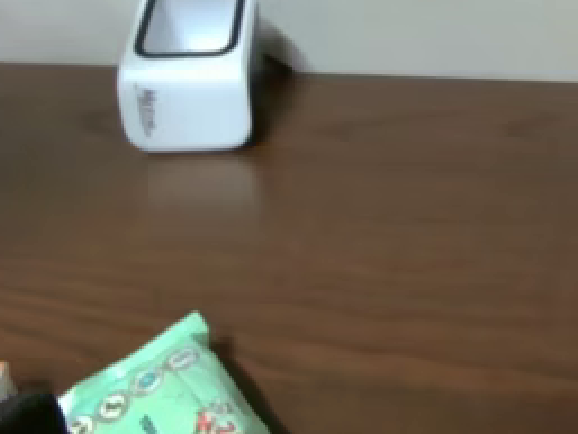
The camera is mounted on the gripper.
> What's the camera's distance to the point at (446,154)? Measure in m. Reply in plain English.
Looking through the camera, the point at (446,154) is about 0.487 meters away.
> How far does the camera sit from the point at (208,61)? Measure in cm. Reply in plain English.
Looking through the camera, the point at (208,61) is about 49.9 centimeters away.
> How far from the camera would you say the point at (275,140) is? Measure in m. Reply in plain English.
The point at (275,140) is at a depth of 0.530 meters.
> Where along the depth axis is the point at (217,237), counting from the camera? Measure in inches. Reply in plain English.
The z-distance from the camera to the point at (217,237) is 17.2 inches.
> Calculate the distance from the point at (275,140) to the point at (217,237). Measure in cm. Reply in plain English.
Going straight from the point at (275,140) to the point at (217,237) covers 11.9 centimeters.
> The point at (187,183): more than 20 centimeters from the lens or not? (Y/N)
Y
